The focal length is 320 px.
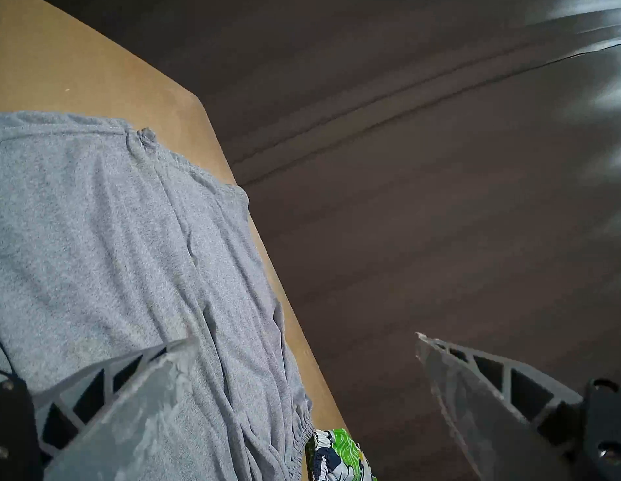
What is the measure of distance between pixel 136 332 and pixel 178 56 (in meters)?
1.144

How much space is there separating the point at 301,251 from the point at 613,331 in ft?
4.200

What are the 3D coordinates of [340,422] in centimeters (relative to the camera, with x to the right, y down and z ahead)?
(6.0, 35.9, 59.4)

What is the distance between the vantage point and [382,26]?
98.8 centimetres

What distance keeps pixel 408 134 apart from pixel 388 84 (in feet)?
0.575

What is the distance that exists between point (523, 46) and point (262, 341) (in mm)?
1261

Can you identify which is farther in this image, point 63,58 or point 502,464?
point 63,58

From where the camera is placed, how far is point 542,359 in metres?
1.065

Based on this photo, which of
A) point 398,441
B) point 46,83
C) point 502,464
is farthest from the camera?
point 398,441

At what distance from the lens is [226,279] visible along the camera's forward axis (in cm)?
36.9

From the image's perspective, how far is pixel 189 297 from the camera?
26.7 cm

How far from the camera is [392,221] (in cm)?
107.9

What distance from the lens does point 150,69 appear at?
390mm

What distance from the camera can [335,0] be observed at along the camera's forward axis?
0.984 meters

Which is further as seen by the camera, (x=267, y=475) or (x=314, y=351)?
(x=314, y=351)

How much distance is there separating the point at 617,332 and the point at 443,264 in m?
0.819

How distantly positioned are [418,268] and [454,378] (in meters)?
1.057

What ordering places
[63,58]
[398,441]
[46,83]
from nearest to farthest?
[46,83]
[63,58]
[398,441]

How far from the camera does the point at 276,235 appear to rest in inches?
43.78

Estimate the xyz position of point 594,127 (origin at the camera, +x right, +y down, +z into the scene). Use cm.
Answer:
(104.1, -42.3, 99.4)

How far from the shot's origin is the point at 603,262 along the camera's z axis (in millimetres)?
1033

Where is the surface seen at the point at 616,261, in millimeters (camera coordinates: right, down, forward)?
(1176, 70, 1029)

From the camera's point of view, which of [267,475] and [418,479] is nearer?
[267,475]
